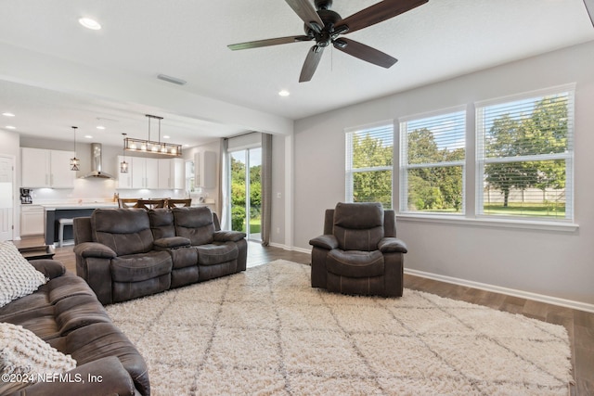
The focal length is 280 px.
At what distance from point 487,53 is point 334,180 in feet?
9.14

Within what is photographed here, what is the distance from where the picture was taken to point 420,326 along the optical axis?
2445 millimetres

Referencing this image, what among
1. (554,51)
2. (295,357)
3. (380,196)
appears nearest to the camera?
(295,357)

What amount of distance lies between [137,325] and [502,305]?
3.61m

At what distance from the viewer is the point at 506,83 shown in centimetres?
333

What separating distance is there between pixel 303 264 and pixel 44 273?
3182 millimetres

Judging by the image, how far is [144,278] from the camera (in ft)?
10.1

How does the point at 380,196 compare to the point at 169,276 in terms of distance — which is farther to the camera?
the point at 380,196

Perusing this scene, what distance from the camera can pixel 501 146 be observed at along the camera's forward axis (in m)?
3.38

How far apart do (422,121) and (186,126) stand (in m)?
4.88

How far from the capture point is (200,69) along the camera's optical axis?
3.50 metres

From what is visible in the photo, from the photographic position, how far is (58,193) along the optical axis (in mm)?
7789

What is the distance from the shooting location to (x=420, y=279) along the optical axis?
386 centimetres

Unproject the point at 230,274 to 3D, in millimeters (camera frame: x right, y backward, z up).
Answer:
(-934, -3953, -1071)

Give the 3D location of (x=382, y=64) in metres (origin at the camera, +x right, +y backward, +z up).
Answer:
(0.78, -2.54, 1.21)

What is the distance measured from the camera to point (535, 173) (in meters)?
3.18

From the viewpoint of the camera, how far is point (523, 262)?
3213mm

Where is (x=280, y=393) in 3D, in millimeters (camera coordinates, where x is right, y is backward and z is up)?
(-94, -1631, -1137)

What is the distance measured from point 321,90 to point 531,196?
9.69ft

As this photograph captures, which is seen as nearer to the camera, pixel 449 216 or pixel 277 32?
pixel 277 32

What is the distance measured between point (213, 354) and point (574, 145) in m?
3.97

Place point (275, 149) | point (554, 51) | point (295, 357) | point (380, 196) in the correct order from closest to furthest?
point (295, 357)
point (554, 51)
point (380, 196)
point (275, 149)
